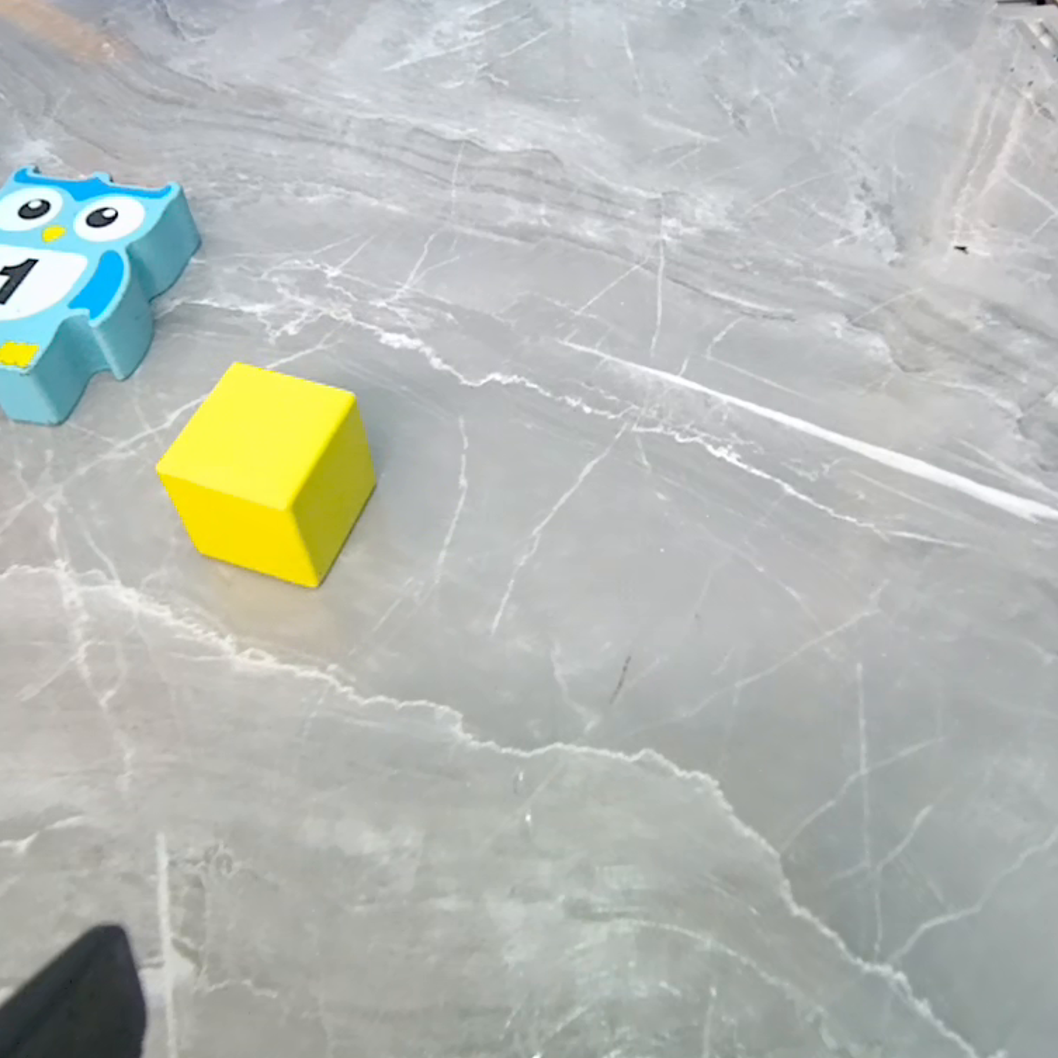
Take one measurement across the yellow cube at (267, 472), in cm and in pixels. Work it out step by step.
True size ≈ 3.9 cm
Edge pixels: (237, 567), (297, 378)
Size in the image = √((297 − 237)² + (567 − 378)²) = 198 px
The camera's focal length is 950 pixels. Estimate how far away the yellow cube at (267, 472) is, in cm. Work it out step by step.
Distance from the camera = focal length × true size / size in the image = 950 × 3.9 / 198 = 18.7 cm
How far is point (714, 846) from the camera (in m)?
0.173
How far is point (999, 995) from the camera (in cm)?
15.9
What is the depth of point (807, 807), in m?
0.178
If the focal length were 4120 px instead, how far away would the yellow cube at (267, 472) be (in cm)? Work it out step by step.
Distance from the camera = focal length × true size / size in the image = 4120 × 3.9 / 198 = 81.2 cm
